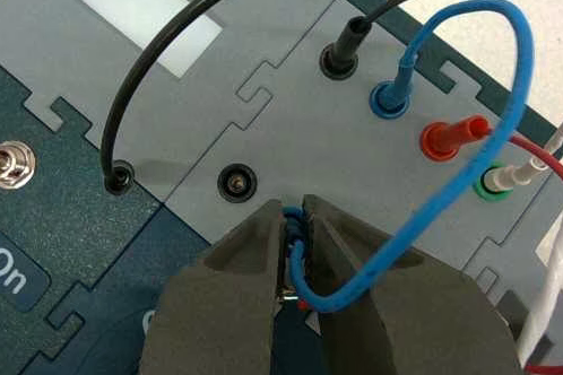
**How wide is the empty socket where the fingers would close on it, in meters?**
0.014

**What is the depth value of the empty socket, in meters?**
0.165

**camera to the blue plug distance pls
[meters]**
0.159

